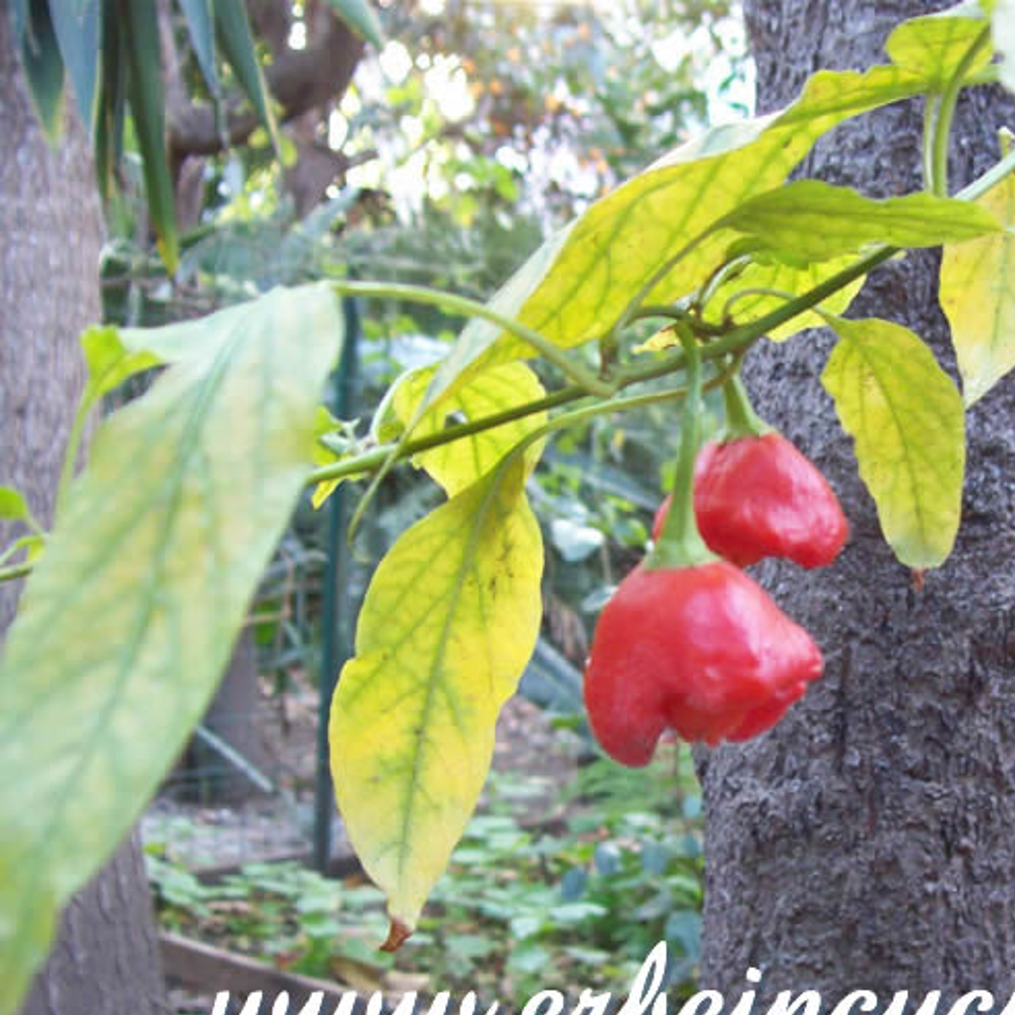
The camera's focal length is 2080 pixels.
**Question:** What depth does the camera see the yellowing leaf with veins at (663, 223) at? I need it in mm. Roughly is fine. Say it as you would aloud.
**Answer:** three hundred twenty-nine millimetres

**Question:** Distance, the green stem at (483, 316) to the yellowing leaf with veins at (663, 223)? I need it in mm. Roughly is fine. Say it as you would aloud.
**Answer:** forty-eight millimetres

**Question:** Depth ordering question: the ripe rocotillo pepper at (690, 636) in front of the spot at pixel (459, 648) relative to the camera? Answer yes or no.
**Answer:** yes

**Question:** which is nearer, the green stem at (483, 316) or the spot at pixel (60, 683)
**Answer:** the spot at pixel (60, 683)

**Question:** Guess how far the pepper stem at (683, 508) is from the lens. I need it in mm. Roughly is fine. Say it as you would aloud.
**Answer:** three hundred eighteen millimetres

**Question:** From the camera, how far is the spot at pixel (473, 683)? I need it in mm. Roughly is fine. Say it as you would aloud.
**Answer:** three hundred eighty-two millimetres

